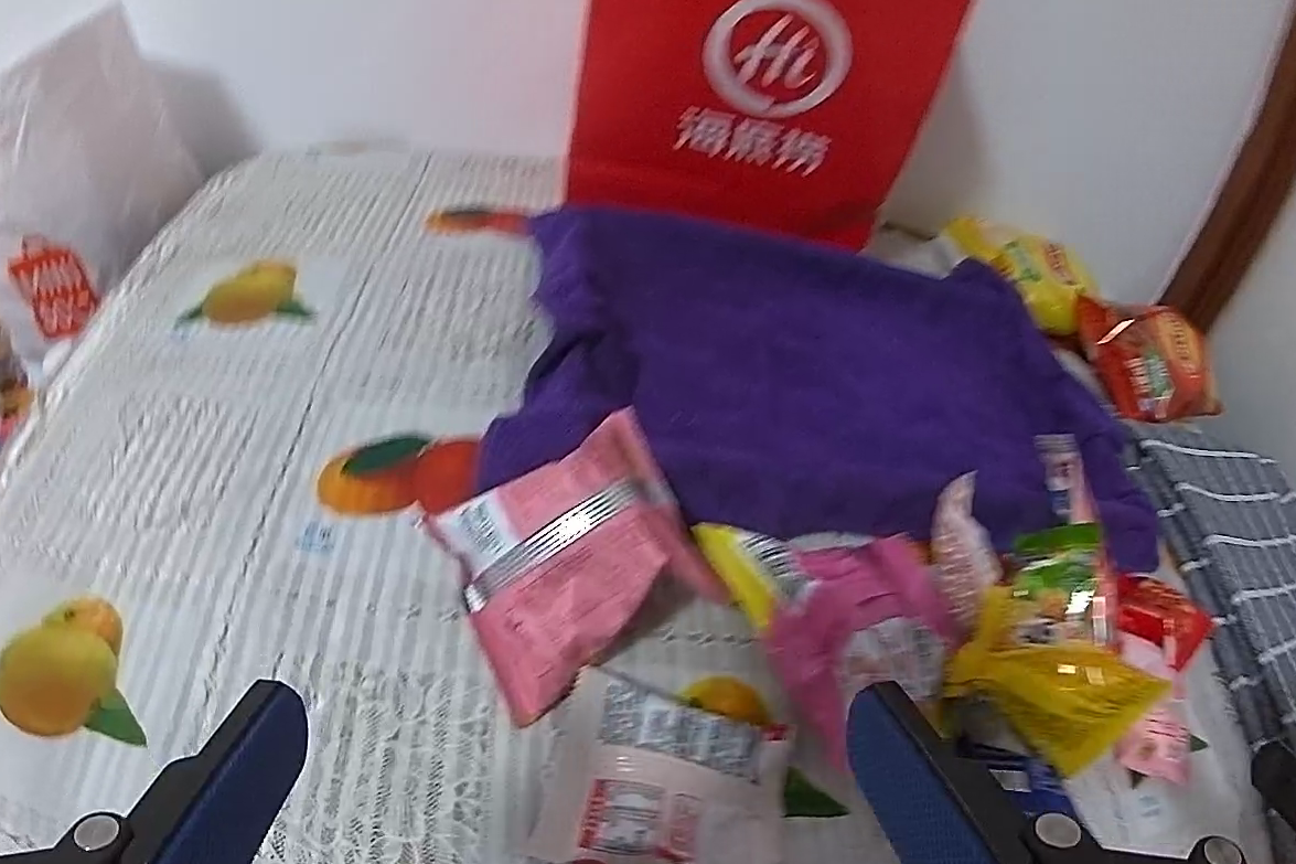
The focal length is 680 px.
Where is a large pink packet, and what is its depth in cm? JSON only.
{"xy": [561, 563], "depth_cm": 21.6}
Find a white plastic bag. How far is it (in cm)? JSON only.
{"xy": [61, 161], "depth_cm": 33.0}
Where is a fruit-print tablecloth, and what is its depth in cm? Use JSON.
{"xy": [170, 436], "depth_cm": 27.6}
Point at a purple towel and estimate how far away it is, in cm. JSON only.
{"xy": [800, 370], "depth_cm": 35.8}
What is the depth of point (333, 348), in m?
0.327
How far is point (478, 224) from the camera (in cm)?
42.7
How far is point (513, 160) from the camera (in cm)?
49.8
